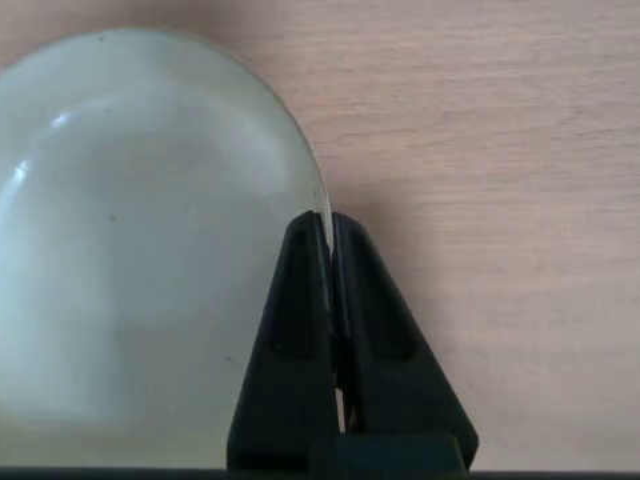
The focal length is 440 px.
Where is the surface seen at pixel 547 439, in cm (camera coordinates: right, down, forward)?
(7.5, 6.6, 14.8)

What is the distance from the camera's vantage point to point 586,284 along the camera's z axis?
0.161 meters

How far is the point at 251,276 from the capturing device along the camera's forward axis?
15.1 cm

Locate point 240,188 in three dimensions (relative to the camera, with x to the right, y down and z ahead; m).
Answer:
(-0.028, -0.018, 0.152)

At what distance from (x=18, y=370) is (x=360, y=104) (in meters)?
0.168

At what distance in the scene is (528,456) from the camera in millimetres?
147

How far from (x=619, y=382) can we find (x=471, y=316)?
5.1 cm

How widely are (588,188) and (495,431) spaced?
0.317 ft

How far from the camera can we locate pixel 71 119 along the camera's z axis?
15.4 cm

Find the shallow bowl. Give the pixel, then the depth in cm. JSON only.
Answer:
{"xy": [108, 254], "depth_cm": 15.7}

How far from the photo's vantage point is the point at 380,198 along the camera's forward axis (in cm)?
17.5

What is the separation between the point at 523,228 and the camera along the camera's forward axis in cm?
16.9

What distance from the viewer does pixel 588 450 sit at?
0.481 feet

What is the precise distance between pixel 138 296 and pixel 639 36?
0.227 meters

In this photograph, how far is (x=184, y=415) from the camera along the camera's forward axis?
149 mm
